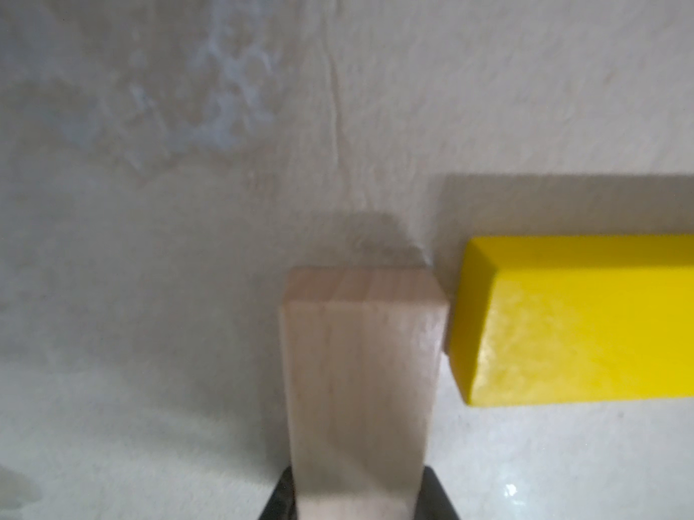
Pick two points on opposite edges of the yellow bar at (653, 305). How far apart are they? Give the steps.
Real size ≈ 2.9 cm
Edge pixels: (653, 236), (655, 397)
Size in pixels = √((655 − 653)² + (397 − 236)²) = 161 px
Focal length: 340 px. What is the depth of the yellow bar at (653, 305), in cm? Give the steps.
Depth = focal length × real size / size in pixels = 340 × 2.9 / 161 = 6.1 cm
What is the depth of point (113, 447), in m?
0.083
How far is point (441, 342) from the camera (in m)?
0.060
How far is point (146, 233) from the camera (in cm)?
6.0
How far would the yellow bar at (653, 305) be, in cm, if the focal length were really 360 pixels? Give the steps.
Depth = focal length × real size / size in pixels = 360 × 2.9 / 161 = 6.5 cm
